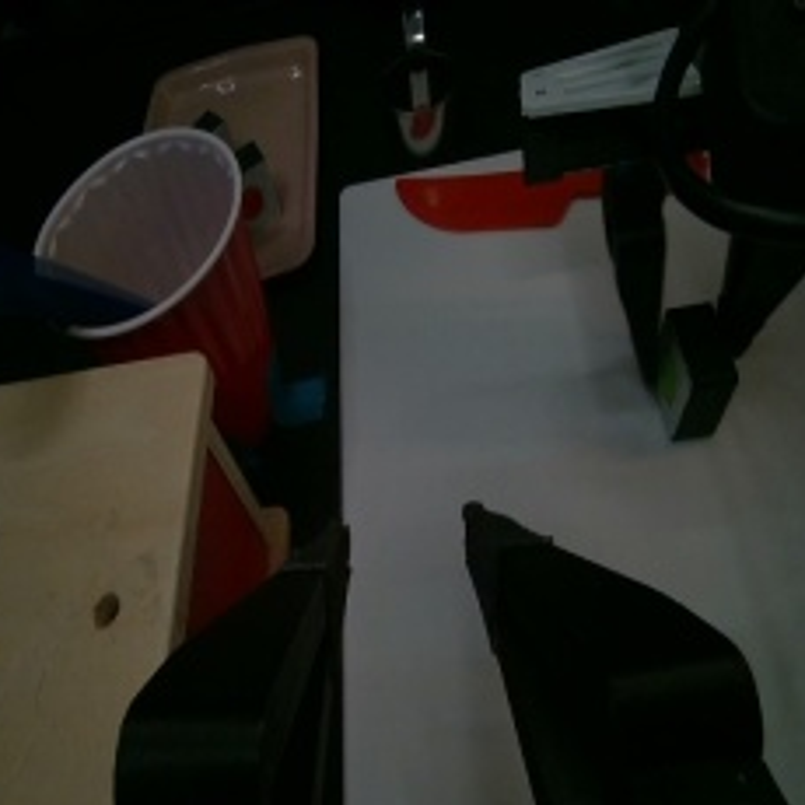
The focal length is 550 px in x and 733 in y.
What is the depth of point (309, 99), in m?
0.433
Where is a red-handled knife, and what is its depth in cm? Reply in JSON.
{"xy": [502, 201], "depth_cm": 36.0}
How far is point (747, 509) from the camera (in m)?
0.260
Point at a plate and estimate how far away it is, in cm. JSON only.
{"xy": [267, 96], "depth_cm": 45.0}
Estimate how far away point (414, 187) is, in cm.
37.6
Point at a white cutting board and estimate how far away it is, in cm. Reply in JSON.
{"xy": [495, 372], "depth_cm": 30.9}
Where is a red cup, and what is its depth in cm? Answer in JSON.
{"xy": [159, 218], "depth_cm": 27.9}
